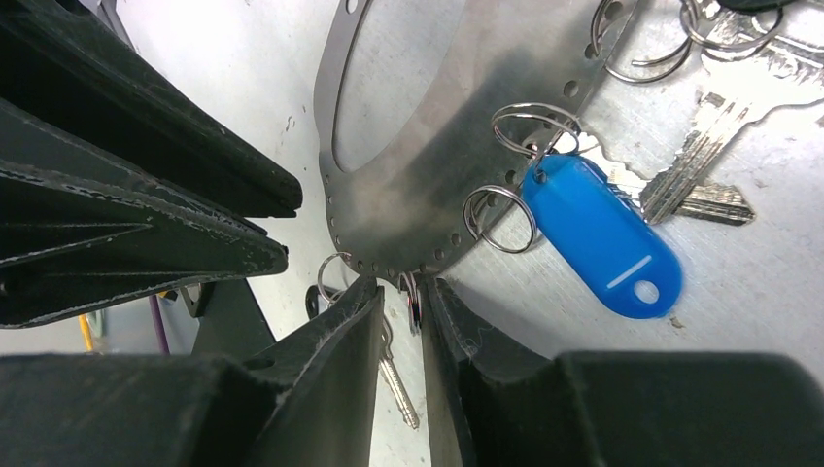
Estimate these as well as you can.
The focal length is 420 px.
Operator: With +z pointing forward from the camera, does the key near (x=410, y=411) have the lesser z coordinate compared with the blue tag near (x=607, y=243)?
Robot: No.
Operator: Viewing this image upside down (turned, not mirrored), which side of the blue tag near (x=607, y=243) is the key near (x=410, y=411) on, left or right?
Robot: Right.
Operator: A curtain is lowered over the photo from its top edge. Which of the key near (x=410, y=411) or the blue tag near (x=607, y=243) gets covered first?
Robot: The blue tag.
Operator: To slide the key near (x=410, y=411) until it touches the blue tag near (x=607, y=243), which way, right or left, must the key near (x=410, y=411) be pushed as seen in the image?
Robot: Right.
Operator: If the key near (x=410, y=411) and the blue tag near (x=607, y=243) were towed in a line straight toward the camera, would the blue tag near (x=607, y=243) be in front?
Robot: Yes.
